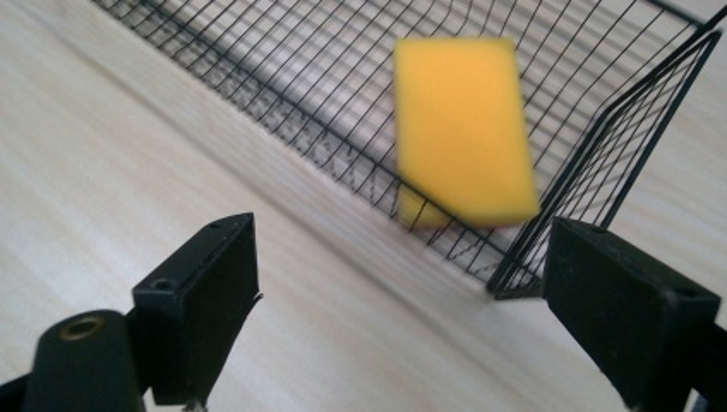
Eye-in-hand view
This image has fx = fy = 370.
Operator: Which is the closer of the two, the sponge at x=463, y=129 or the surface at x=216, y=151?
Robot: The sponge at x=463, y=129.
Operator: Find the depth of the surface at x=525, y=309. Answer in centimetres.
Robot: 20.7 cm.
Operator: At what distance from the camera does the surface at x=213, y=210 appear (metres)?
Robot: 0.224 m.
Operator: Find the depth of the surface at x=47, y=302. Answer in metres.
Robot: 0.210 m.
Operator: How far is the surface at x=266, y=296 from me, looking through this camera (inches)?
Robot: 8.3 in.
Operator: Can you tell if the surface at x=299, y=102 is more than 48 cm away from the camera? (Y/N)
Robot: N.
